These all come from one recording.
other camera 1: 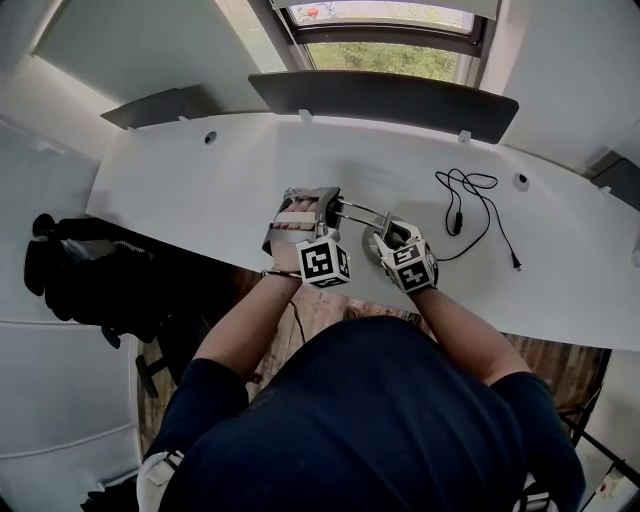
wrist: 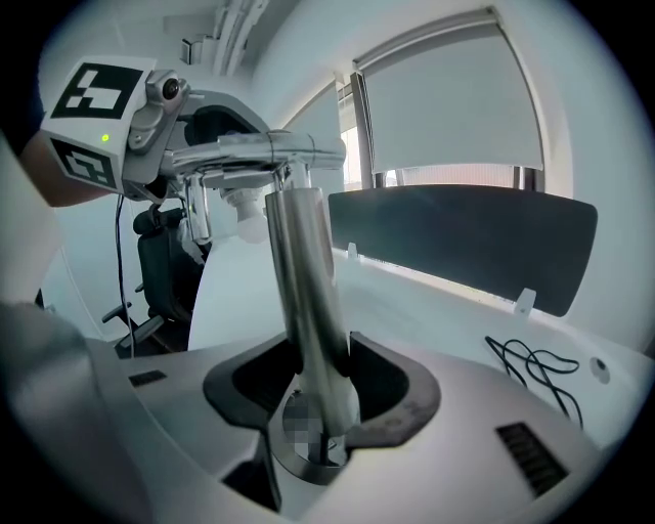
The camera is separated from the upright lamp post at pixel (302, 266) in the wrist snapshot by 3 in.
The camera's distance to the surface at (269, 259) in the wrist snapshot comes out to 27 in.
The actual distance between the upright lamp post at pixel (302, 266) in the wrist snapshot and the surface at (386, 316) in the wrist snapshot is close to 12 in.
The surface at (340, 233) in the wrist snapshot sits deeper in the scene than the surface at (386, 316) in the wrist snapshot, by 14 in.
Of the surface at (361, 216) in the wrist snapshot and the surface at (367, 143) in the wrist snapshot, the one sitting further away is the surface at (367, 143) in the wrist snapshot.
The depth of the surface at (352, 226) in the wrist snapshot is 23 in.
